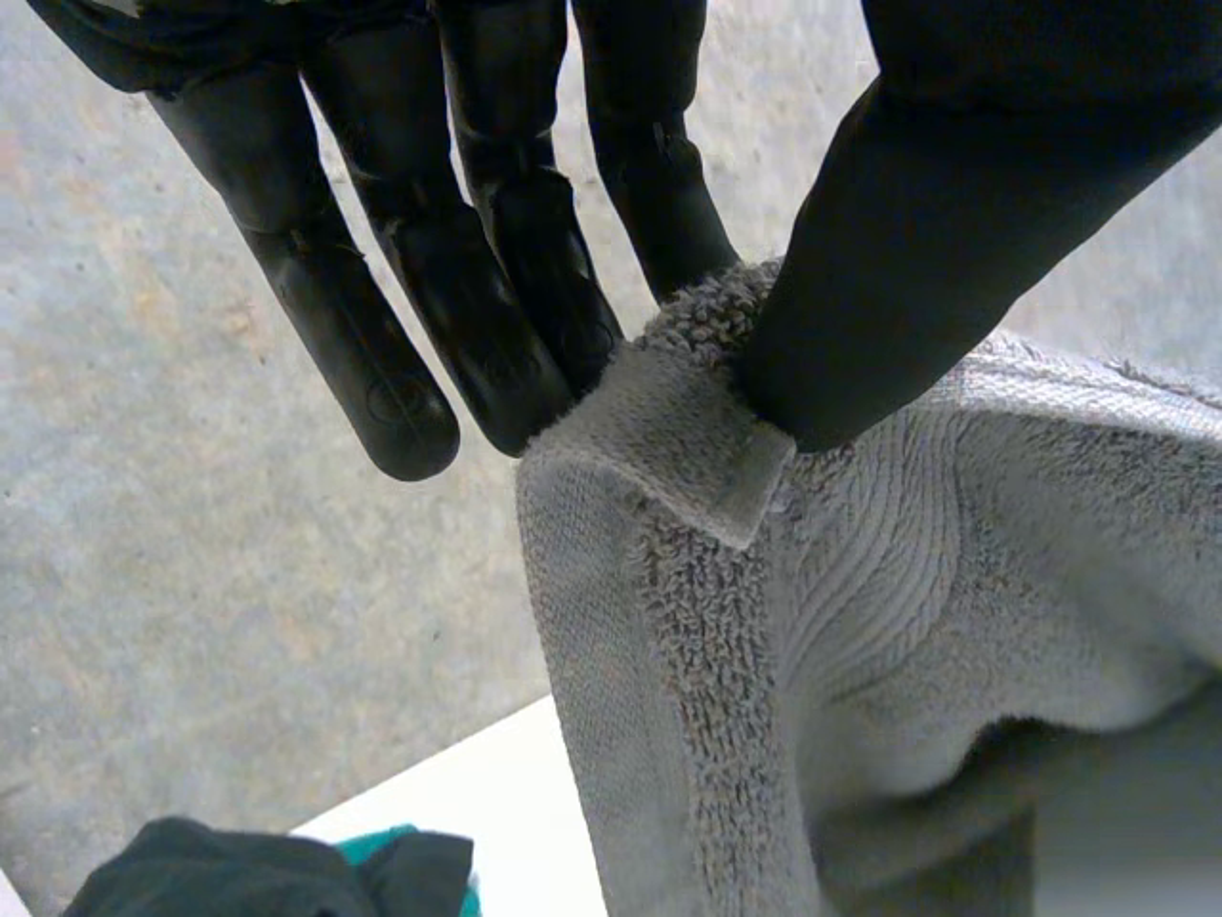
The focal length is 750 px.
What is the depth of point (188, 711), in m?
0.608
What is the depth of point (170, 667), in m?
0.602
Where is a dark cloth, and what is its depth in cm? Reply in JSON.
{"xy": [184, 868], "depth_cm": 40.2}
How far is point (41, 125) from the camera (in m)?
0.546
